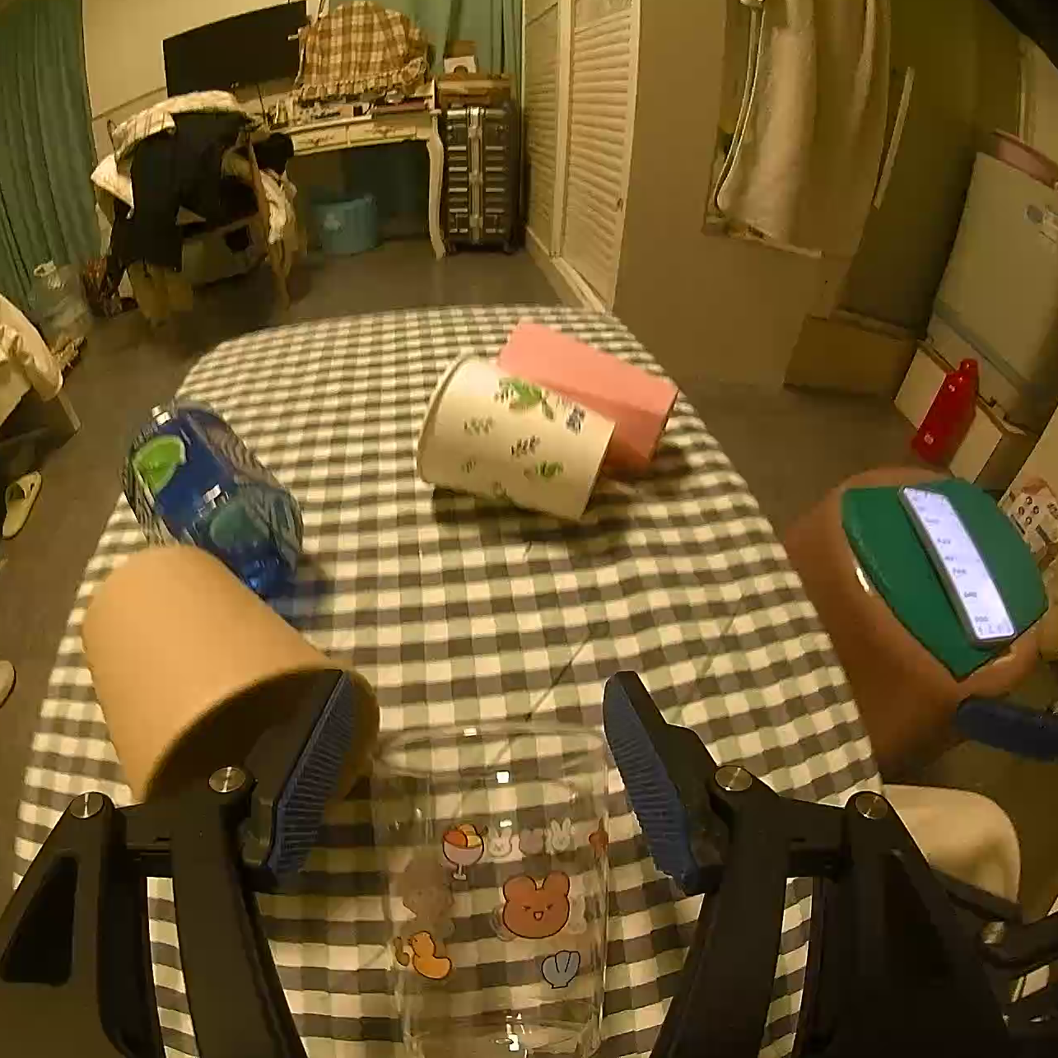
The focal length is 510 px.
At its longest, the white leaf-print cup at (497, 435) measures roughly 8 centimeters.
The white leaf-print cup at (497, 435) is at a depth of 22 centimeters.
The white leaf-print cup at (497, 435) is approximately 6 centimeters in width.
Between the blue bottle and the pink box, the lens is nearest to the blue bottle.
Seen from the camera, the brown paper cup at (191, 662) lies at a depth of 11 centimeters.
